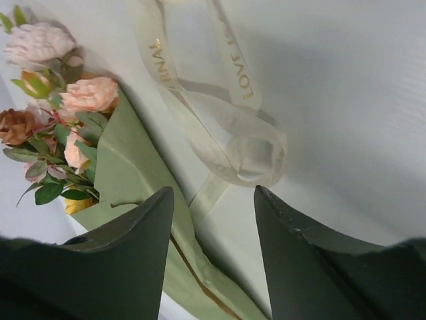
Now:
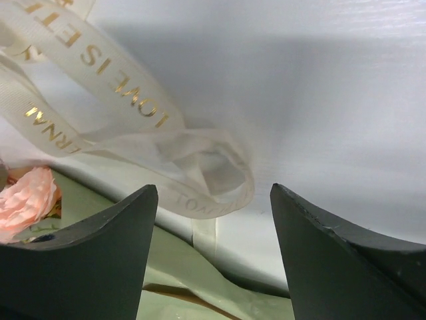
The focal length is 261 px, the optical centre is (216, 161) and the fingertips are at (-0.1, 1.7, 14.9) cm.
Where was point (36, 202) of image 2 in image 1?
[100, 98]
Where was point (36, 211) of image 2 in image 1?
[96, 104]
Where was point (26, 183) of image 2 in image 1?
[100, 82]
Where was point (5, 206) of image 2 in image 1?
[79, 90]
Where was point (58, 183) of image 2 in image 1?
[119, 94]
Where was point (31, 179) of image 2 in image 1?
[103, 82]
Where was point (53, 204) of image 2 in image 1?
[109, 106]
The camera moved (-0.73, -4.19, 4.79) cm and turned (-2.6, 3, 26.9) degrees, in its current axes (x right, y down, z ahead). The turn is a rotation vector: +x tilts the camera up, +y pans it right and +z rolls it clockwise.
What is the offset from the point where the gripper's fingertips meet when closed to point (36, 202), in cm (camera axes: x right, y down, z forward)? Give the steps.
In image 1: (100, 98)
Lens distortion: small
With the camera's turn undone = (100, 98) rotated by (2.6, -3, -26.9) degrees = (63, 149)
Shift in y = 149 - 202 = -53 px
Pixels from centre = 149 - 161 = -12 px
Depth = (focal length * move down - pixels from centre * move ahead) / shift = (261 * (-4.19) - (-12) * 4.79) / (-53) = (-1093.59 - (-57.48)) / (-53) = -1036.11 / (-53) = 19.5 cm
Right of the camera ≈ -13.7 cm
Down from the camera ≈ 3.1 cm
Offset = (right, down, depth) - fingertips = (-13.7, 3.1, 19.5) - (-0.1, 1.7, 14.9) = (-13.6, 1.4, 4.6) cm
Between the fingers? no
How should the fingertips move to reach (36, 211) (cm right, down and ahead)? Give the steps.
In image 1: (96, 104)
Lens distortion: small
With the camera's turn undone = (96, 104) rotated by (2.6, -3, -26.9) degrees = (63, 156)
Shift in y = 156 - 211 = -55 px
Pixels from centre = 156 - 161 = -5 px
Depth = (focal length * move down - pixels from centre * move ahead) / shift = (261 * (-4.19) - (-5) * 4.79) / (-55) = (-1093.59 - (-23.95)) / (-55) = -1069.64 / (-55) = 19.4 cm
Right of the camera ≈ -13.5 cm
Down from the camera ≈ 3.8 cm
Offset = (right, down, depth) - fingertips = (-13.5, 3.8, 19.4) - (-0.1, 1.7, 14.9) = (-13.4, 2.1, 4.5) cm
Between the fingers? no
